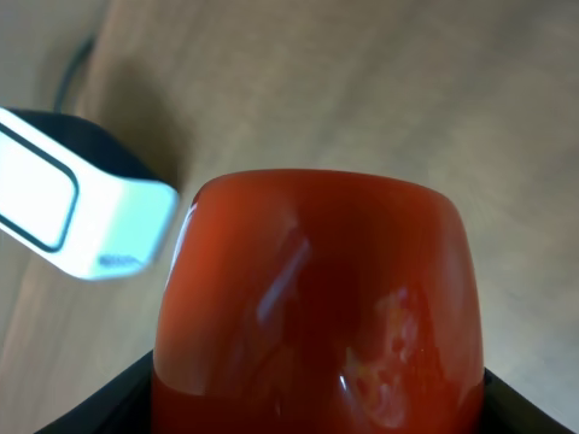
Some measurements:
what depth is the point at (x=390, y=240) at
I need it in m. Reply in plain English. Relative to the camera, the point at (x=390, y=240) sits at a depth of 0.067m.
How far away from the viewer does the point at (x=313, y=151) sit? I need it in m. Reply in plain English. Relative to the camera, the point at (x=313, y=151) sits at a depth of 0.236m.
If you measured from the camera, would the point at (x=504, y=250) or the point at (x=419, y=385) be closer? Reply in plain English. Of the point at (x=504, y=250) and the point at (x=419, y=385), the shallower in depth is the point at (x=419, y=385).
Let me know the depth of the point at (x=416, y=159). I need it in m. Reply in plain English. The estimated depth of the point at (x=416, y=159) from the camera is 0.203m.
